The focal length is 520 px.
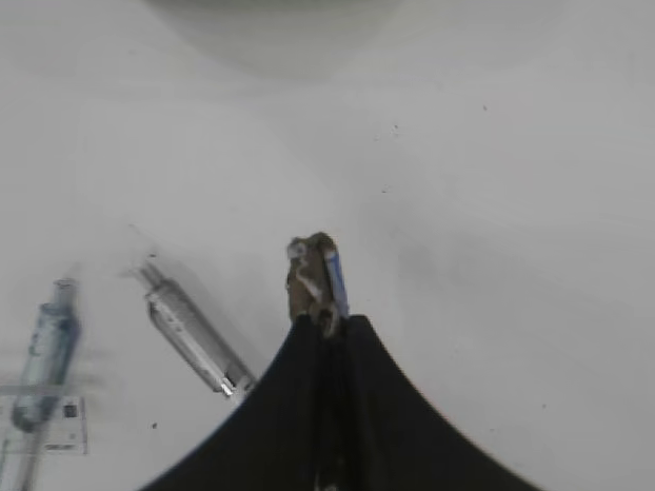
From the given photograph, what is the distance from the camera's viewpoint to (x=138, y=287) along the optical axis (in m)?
0.22

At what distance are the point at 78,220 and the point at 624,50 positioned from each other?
220 mm

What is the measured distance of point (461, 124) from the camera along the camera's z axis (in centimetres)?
19.5

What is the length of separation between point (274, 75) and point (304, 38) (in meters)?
0.02

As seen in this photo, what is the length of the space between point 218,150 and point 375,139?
0.203 ft

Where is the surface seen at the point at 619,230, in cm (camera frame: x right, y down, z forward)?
(11.2, -0.6, 19.8)

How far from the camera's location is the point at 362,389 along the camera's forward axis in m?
0.09

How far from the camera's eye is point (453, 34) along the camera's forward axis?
19.0cm

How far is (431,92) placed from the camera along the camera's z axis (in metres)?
0.19

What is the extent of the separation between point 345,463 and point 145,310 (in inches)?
5.39

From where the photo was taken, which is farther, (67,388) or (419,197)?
(67,388)

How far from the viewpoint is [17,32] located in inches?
7.87

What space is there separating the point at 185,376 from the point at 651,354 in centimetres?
18.7

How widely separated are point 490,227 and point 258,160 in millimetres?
94

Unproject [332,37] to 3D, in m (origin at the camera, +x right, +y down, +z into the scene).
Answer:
(0.002, -0.078, 0.193)

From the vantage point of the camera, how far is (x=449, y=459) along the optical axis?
0.07 m

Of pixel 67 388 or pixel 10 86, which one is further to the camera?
pixel 67 388

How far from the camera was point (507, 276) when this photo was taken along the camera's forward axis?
204mm

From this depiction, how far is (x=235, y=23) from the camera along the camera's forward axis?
0.19m

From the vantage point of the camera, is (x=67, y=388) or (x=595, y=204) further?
(x=67, y=388)

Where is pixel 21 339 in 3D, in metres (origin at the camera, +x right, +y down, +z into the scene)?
(-0.129, 0.040, 0.223)
